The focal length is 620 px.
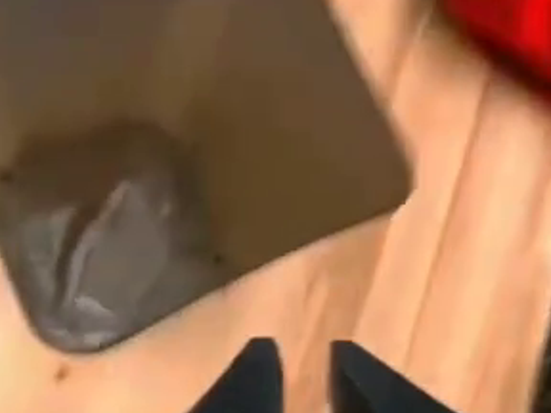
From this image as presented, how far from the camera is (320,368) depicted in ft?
1.71

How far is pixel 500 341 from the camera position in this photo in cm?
59.6

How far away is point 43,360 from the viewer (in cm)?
44.4

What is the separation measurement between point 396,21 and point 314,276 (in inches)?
11.50

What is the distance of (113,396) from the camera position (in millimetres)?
454

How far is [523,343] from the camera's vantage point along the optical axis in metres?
0.60

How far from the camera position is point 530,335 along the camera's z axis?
2.003ft

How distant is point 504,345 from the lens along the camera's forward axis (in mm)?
596

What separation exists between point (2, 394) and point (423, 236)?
393mm

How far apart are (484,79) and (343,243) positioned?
262 mm

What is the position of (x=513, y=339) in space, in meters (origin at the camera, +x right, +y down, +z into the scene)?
(0.232, 0.130, 0.601)

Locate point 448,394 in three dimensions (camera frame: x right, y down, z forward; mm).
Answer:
(158, 173, 558)

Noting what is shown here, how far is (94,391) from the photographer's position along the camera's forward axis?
0.45 meters

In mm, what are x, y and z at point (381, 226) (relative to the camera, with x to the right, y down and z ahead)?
(99, 20, 584)

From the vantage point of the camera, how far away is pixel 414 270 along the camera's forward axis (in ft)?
1.92

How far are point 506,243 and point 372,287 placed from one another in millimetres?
166
